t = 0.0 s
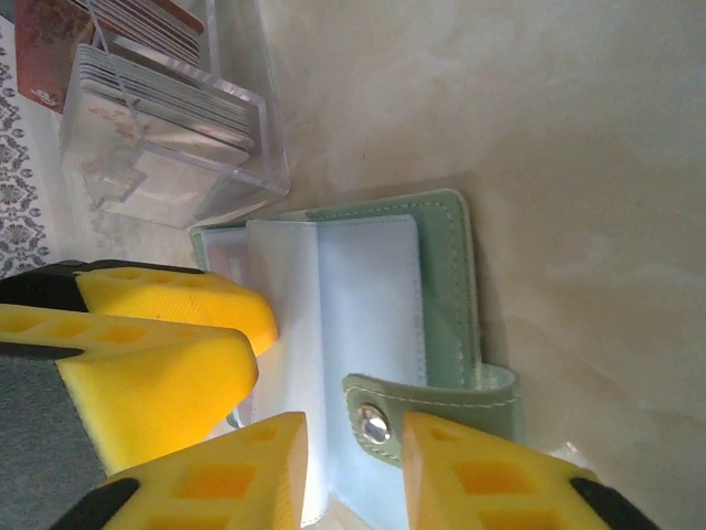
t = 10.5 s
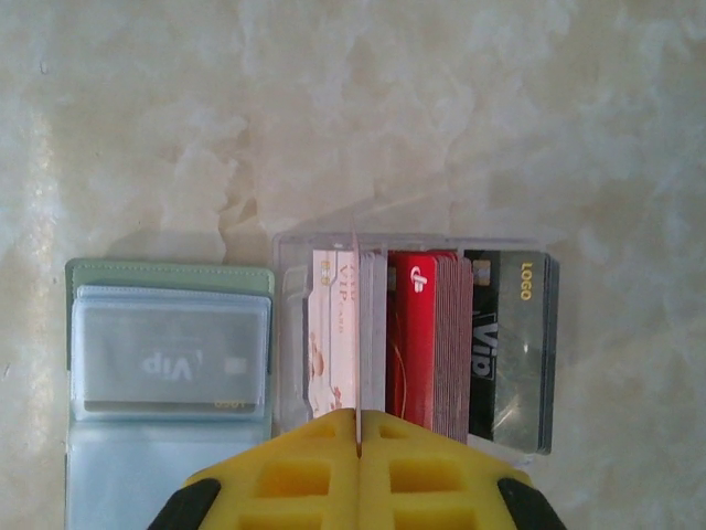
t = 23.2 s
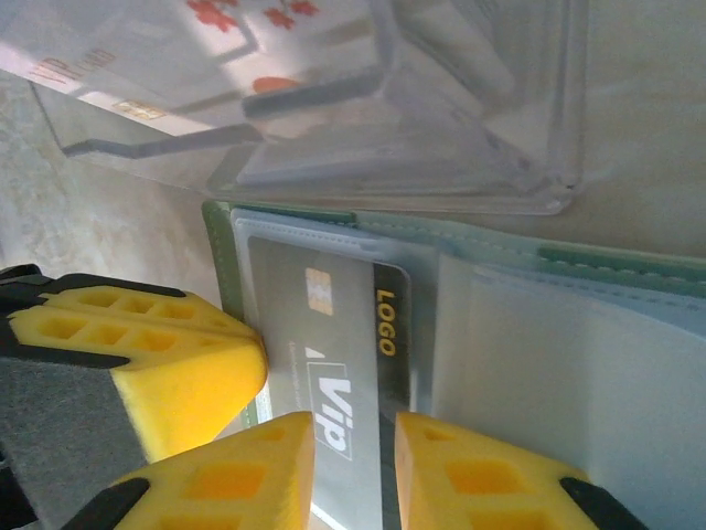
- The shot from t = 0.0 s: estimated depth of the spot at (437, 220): 10 cm.
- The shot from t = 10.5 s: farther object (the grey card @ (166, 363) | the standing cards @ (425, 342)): The grey card.
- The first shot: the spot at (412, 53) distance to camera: 10 cm.
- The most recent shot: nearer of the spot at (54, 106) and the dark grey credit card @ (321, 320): The dark grey credit card @ (321, 320).
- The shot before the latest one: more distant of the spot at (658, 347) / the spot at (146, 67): The spot at (658, 347).
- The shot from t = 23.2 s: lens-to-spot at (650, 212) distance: 6 cm.
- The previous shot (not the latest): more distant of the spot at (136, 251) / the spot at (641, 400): The spot at (641, 400).
